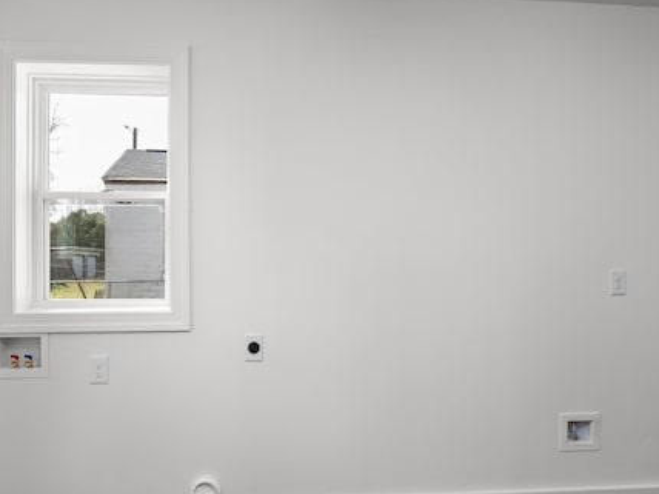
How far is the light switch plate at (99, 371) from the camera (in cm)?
253.1
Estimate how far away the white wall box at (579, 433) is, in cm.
274.5
